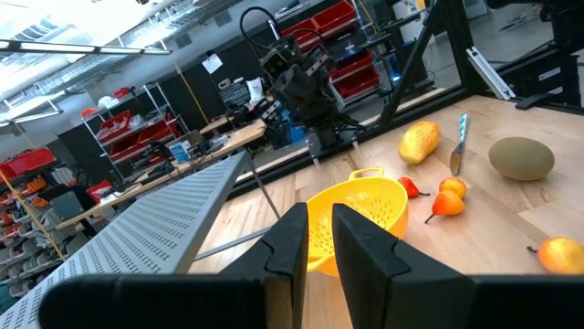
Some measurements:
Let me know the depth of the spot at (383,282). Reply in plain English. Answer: The spot at (383,282) appears at a camera distance of 0.061 m.
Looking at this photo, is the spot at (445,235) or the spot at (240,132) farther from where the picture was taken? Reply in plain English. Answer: Measured from the camera, the farther of the spot at (445,235) and the spot at (240,132) is the spot at (240,132).
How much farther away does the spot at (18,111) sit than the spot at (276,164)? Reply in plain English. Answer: Depth-wise, the spot at (18,111) exceeds the spot at (276,164) by 3.498 m.
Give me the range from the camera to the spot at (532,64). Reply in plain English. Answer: The photo places the spot at (532,64) at a depth of 0.672 m.
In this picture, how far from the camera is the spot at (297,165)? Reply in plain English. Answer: As far as I can tell, the spot at (297,165) is 0.782 m from the camera.
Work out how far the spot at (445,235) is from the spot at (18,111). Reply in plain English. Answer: The vector from the spot at (445,235) to the spot at (18,111) has a length of 5.934 m.
